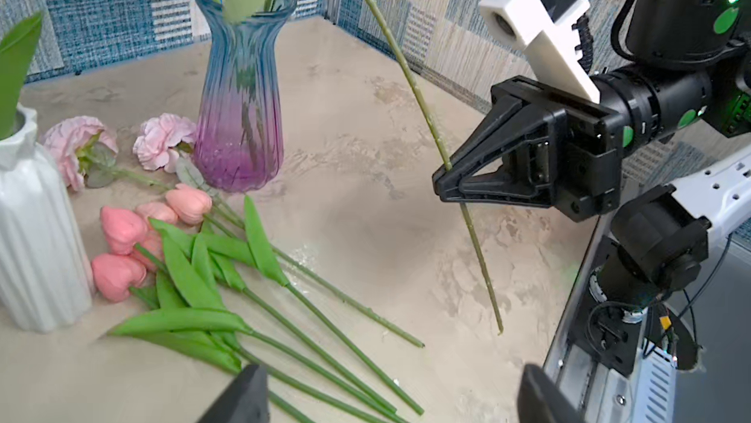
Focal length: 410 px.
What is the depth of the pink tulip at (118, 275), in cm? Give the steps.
Physical span ≈ 3.8 cm
Opposite edges: (99, 255), (129, 287)
Apparent span = sqrt((129 - 99)^2 + (287 - 255)^2) = 44 px
Depth = focal length * physical span / apparent span = 410 * 3.8 / 44 = 35.4 cm
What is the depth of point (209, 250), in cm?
41.0
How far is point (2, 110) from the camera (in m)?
0.23
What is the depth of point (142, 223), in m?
0.38
